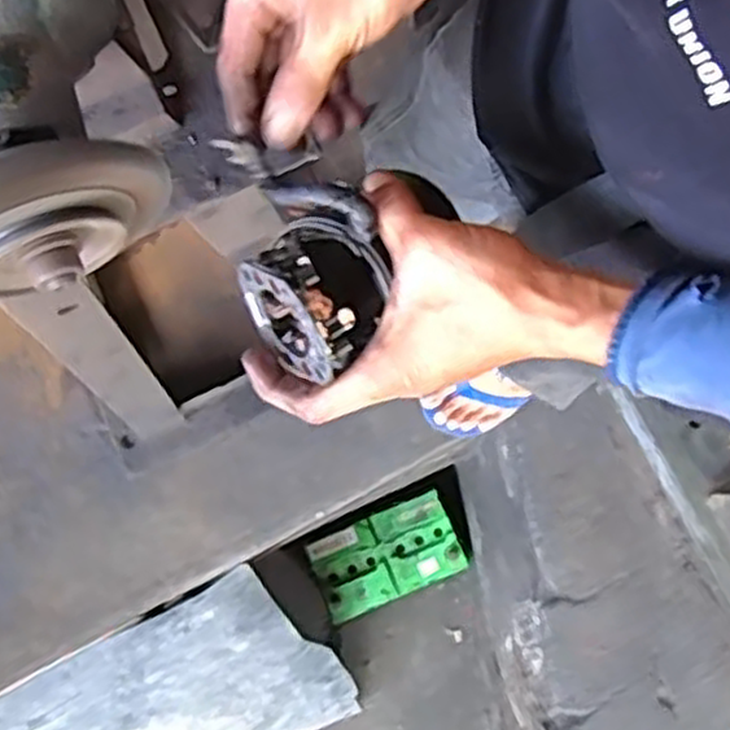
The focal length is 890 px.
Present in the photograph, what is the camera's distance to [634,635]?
50.49 inches

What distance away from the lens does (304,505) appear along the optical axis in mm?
1327

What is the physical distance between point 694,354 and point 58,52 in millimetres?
316

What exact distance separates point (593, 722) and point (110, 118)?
1067 mm

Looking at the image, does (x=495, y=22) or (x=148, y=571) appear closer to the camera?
(x=495, y=22)

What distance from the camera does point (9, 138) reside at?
38.8cm

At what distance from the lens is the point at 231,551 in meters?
1.319

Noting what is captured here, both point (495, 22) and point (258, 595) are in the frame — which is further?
point (258, 595)

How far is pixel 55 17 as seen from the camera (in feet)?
1.308

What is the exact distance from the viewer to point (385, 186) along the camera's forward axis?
434 mm

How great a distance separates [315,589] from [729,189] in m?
1.697

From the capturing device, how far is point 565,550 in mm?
1312

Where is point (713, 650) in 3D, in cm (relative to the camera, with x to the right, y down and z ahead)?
(48.4, 39.1, 130.8)

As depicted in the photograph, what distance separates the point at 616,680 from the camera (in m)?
1.272

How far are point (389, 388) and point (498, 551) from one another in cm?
118.6

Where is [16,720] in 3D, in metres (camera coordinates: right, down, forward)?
(-0.523, 0.527, 1.394)

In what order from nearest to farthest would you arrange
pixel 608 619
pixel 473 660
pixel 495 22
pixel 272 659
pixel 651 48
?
pixel 651 48, pixel 495 22, pixel 608 619, pixel 272 659, pixel 473 660

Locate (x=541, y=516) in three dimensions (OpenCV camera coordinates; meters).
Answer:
(0.253, 0.215, 1.325)

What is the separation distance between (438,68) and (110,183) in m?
0.377

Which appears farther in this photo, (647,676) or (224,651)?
(224,651)

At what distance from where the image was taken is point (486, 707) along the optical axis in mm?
2072

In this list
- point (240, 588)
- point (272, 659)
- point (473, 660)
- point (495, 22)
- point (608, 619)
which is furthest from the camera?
point (473, 660)

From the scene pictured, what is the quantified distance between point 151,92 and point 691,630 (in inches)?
42.83
